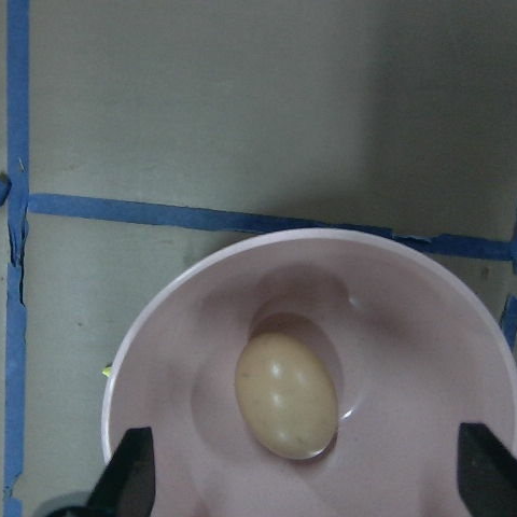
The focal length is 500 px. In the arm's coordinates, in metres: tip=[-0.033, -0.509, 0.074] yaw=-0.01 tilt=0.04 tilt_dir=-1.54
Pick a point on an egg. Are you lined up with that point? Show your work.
Egg: at (283, 382)
Where the gripper would land: (293, 378)
Error right in the picture ~ -0.004 m
Error up in the picture ~ -0.002 m
Picture right, in the arm's axes = (cos(yaw), sin(yaw)) = (cos(-0.01), sin(-0.01)) = (1.000, -0.010)
Picture up, in the arm's axes = (-sin(yaw), cos(yaw)) = (0.010, 1.000)
Move = error right * picture right + error up * picture up = -0.004 * (1.000, -0.010) + (-0.002) * (0.010, 1.000) = (-0.004, -0.002) m
New position = tip + move = (-0.033, -0.509) + (-0.004, -0.002) = (-0.037, -0.511) m
Length of the move = sqrt((-0.004)**2 + (-0.002)**2) = 0.004 m
Lined up (within 0.02 m)? 0.004 < 0.02, so yes
